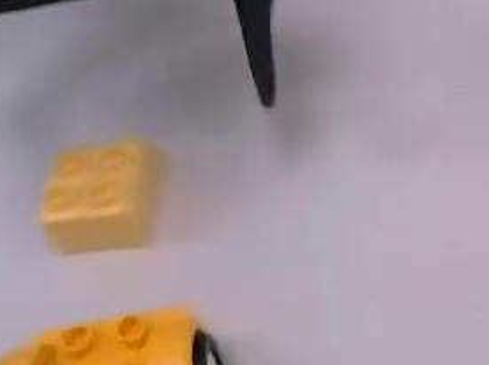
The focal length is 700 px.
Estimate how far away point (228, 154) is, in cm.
27.5
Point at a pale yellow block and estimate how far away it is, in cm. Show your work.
Pixel: (101, 191)
Endpoints: (43, 202), (157, 191)
Span in the image = √((157 − 43)² + (202 − 191)²) = 115 px
Physical span ≈ 4.0 cm
Depth = focal length × physical span / span in the image = 700 × 4.0 / 115 = 24.3 cm
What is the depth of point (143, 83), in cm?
31.0
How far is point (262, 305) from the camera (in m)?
0.227
